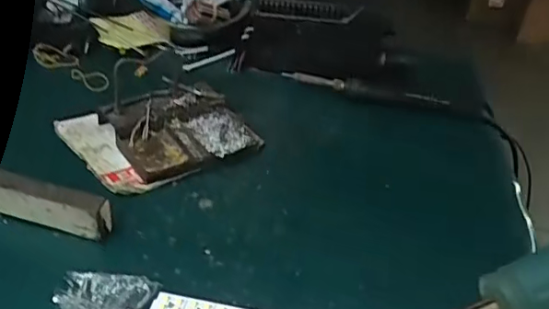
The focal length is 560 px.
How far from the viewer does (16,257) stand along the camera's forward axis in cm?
40.1

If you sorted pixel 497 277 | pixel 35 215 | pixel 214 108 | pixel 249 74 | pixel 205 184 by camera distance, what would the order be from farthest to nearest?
pixel 249 74 > pixel 214 108 > pixel 205 184 > pixel 35 215 > pixel 497 277

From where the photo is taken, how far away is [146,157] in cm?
47.2

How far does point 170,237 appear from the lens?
1.350 ft

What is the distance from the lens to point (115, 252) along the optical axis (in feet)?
1.30

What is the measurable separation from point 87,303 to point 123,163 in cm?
14.8

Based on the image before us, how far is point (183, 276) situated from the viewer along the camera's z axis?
0.38 meters

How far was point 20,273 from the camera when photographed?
0.40 m

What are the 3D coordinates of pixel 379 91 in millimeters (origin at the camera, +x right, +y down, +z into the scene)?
(113, -68, 602)

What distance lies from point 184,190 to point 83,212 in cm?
9.1

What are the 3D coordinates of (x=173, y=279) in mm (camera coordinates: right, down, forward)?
(-68, 84, 379)

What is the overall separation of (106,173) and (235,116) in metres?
0.14

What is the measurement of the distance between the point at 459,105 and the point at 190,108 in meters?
0.28

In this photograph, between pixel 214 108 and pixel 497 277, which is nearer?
pixel 497 277

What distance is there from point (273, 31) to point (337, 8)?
76mm

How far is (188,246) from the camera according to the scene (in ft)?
1.33

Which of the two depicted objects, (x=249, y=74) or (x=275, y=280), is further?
(x=249, y=74)

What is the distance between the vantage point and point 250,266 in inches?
15.63

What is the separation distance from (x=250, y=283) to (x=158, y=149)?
16.0 cm

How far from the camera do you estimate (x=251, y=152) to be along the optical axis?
0.50 metres

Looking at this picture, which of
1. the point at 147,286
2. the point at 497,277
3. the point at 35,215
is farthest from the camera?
the point at 35,215

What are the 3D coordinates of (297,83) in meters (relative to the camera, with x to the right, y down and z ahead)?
(0.025, -0.078, 0.611)

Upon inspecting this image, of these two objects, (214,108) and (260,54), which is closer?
(214,108)
